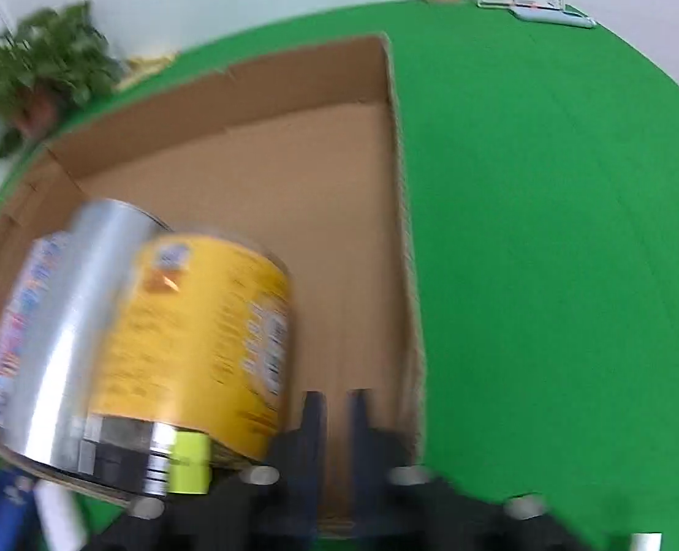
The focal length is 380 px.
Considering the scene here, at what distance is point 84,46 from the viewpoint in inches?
24.39

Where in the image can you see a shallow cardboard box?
(401, 197)

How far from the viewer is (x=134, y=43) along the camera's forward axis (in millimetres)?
708

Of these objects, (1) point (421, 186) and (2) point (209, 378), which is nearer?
(2) point (209, 378)

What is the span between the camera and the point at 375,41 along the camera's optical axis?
0.30 metres

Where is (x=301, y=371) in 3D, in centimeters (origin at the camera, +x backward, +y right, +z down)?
(-22.2, -2.3, 5.8)

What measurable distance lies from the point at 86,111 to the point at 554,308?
1.00m

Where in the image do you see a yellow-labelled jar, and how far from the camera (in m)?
(208, 331), 0.166 m

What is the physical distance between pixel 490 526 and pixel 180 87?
0.42 meters

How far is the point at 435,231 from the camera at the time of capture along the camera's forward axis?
269 millimetres

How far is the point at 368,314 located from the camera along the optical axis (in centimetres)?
23.2

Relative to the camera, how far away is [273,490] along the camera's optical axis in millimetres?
75

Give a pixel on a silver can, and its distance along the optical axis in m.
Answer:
(72,307), 0.192 m

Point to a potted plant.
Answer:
(35, 61)

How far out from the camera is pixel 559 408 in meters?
0.18

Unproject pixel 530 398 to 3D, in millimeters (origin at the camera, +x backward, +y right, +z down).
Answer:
(-188, 110, 69)

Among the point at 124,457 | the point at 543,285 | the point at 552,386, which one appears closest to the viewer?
the point at 124,457

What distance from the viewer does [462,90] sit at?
372 millimetres

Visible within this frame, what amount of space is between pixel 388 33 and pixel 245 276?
0.52 metres

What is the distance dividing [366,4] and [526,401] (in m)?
0.78

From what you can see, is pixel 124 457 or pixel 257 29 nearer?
pixel 124 457
